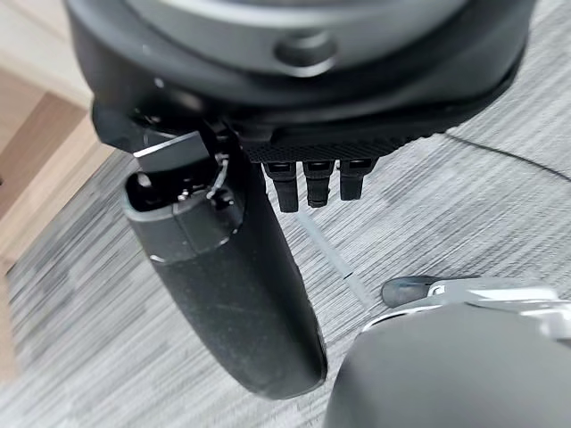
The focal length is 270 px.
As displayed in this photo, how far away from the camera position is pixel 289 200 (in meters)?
0.16

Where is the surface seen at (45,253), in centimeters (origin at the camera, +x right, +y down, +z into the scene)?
(-77.7, 10.4, 88.0)

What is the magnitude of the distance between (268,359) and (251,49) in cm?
8.6

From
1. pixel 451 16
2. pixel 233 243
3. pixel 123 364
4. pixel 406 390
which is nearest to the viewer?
pixel 451 16

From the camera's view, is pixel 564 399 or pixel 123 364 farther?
pixel 123 364

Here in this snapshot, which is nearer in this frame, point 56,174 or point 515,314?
point 515,314

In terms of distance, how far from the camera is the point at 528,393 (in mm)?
86

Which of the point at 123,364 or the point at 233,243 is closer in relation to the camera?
the point at 233,243

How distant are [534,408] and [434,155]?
541mm

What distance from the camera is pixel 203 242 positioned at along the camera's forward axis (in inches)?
2.57

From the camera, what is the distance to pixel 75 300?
32.11 inches

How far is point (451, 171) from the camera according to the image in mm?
522

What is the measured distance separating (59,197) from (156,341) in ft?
1.74

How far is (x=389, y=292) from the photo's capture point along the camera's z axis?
1.728ft

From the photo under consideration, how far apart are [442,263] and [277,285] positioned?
52.3cm

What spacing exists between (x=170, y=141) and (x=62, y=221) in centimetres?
105.1

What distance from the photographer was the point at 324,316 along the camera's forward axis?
567 mm

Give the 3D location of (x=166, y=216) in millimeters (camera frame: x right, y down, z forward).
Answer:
(-27, -1, 62)

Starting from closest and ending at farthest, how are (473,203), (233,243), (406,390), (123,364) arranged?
1. (233,243)
2. (406,390)
3. (473,203)
4. (123,364)

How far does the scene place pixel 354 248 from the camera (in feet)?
1.85

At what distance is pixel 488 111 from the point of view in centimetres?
51.3

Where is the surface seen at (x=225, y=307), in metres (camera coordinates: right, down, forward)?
(-0.017, 0.024, 0.075)

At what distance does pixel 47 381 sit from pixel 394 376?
114.7cm
